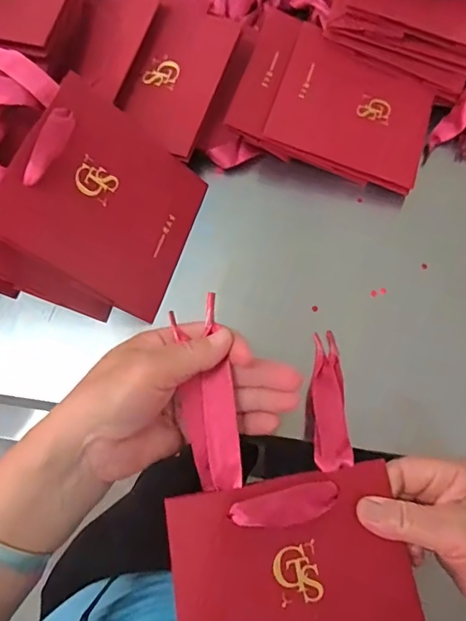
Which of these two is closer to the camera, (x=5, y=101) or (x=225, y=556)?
(x=225, y=556)

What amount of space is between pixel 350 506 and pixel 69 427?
16.9 cm

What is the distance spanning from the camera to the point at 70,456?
0.260m

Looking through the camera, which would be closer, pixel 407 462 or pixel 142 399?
pixel 142 399

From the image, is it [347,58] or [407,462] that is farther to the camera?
[347,58]

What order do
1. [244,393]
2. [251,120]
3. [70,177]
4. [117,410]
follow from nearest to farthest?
[117,410], [244,393], [70,177], [251,120]

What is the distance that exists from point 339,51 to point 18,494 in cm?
44.3

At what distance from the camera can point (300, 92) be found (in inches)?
16.93

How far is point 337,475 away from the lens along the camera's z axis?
0.290 meters

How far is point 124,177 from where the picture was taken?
0.362m

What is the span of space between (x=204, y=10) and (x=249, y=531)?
443 millimetres

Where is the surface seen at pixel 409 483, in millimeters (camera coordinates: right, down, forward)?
(110, 108, 298)

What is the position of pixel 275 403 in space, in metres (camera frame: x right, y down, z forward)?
(0.026, 0.058, 0.293)

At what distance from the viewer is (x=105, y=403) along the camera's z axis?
0.256m

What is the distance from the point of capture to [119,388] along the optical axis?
0.844ft

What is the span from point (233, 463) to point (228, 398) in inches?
1.46

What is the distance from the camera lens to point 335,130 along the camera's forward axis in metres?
0.427

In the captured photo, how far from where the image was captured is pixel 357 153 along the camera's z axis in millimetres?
425

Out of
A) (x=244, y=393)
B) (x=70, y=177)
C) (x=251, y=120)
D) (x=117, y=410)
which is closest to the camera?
(x=117, y=410)

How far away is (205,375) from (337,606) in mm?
150

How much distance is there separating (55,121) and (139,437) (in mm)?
220

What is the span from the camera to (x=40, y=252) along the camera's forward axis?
1.047 ft

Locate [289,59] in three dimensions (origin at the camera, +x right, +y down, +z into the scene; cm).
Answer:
(5.2, -23.3, 43.9)
